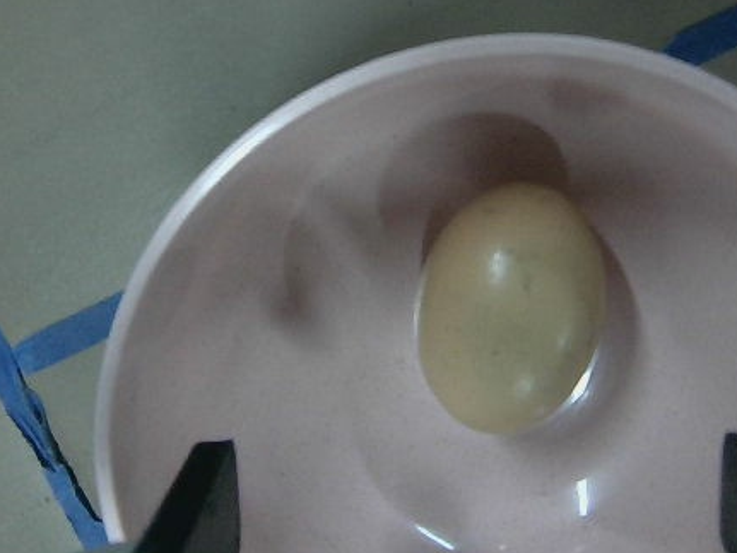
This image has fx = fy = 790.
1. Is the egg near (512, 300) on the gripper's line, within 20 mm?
Nope.
